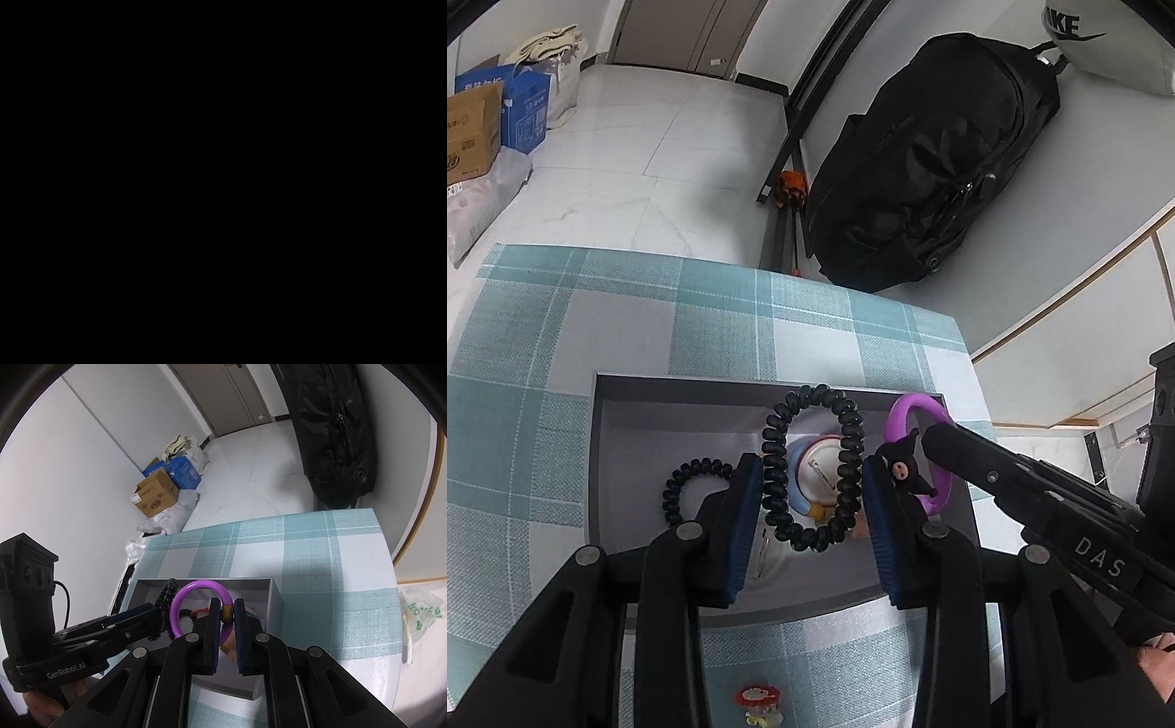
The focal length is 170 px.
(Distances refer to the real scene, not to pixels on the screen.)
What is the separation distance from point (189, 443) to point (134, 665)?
5.066ft

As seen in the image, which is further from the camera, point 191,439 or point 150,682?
point 191,439

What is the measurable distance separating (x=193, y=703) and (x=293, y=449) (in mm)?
1519

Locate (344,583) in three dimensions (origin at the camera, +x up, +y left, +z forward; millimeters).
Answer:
(-28, -127, 154)

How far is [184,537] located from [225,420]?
230.1 centimetres

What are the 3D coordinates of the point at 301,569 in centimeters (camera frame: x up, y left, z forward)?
(-1.3, -8.7, 18.9)

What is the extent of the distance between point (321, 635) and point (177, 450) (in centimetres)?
143.5

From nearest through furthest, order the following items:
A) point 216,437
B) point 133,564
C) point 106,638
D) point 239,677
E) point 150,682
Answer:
point 150,682
point 106,638
point 239,677
point 133,564
point 216,437

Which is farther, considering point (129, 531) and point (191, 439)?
point (191, 439)

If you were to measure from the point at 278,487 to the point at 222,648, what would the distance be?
0.968 metres

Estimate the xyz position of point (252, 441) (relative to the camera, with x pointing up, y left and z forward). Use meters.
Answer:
(1.180, -0.252, 1.452)

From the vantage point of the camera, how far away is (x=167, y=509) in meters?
1.050

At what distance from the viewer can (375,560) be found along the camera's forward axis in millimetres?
145

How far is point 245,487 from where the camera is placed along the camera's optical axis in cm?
105.0

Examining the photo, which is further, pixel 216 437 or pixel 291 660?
pixel 216 437

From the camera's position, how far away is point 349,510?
0.194m

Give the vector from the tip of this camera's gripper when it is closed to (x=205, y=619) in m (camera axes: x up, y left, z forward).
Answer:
(0.000, 0.014, -0.032)

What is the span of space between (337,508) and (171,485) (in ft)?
3.351

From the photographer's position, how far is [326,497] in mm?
345

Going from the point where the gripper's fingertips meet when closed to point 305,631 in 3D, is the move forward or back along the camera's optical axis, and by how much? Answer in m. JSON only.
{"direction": "forward", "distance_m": 0.021}

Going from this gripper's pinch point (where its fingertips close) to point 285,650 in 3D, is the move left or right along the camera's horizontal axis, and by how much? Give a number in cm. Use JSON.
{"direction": "right", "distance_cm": 2.5}

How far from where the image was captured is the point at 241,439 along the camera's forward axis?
5.251 ft

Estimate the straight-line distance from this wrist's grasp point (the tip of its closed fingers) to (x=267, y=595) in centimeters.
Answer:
5.2

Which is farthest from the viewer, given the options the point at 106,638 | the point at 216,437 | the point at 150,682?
the point at 216,437

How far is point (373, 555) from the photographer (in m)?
0.149

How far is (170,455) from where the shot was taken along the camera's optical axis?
45.66 inches

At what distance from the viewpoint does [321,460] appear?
274 mm
